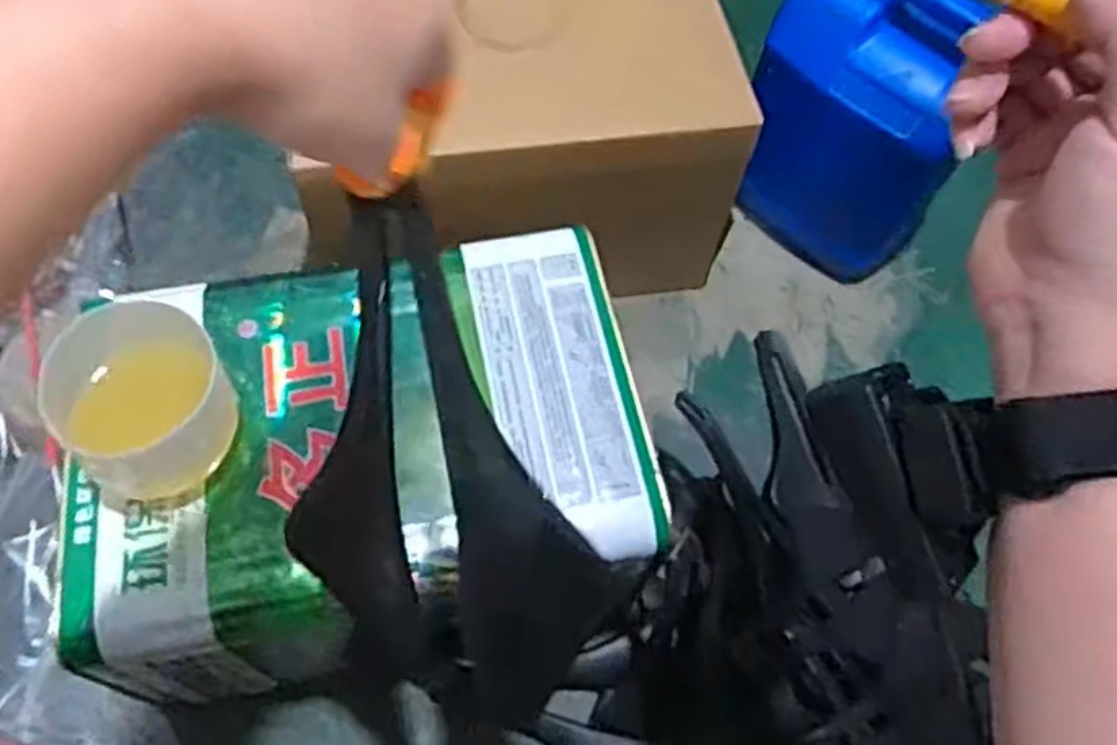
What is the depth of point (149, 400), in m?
0.482
